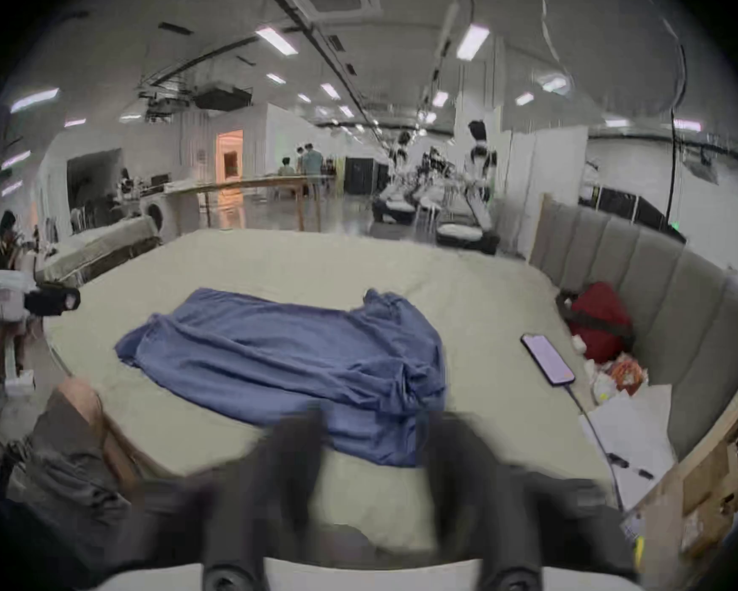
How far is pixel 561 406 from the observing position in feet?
1.02

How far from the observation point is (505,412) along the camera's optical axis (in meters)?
0.31

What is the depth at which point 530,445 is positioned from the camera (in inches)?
10.00

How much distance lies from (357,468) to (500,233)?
13.335ft

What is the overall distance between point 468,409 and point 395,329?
0.21 m

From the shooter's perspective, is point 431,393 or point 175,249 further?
point 175,249

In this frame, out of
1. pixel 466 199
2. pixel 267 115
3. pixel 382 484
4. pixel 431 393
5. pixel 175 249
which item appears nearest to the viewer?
pixel 382 484

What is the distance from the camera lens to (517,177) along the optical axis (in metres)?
2.89

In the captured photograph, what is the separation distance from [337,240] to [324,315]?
0.67 m

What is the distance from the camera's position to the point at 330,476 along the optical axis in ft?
0.75

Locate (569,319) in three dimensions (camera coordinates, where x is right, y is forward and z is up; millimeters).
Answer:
(579, 534, -66)

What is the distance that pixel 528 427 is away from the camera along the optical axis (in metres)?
0.28

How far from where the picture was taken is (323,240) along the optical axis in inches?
43.37

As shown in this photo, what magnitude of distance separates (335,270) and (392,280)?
0.610 feet

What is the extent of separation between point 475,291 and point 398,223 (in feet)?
11.21

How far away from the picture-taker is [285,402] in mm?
308

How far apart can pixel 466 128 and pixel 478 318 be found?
595.1 centimetres

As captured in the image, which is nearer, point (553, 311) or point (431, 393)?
point (431, 393)

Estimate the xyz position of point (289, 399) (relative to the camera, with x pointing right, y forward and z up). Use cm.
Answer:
(-11.5, 31.4, -14.9)

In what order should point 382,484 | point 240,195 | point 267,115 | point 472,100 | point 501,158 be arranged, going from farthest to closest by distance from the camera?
1. point 240,195
2. point 267,115
3. point 472,100
4. point 501,158
5. point 382,484

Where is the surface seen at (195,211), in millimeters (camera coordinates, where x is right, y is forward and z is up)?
(-2180, 2397, 1072)

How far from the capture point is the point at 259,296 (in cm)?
57.8

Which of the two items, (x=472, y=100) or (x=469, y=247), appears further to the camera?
(x=472, y=100)
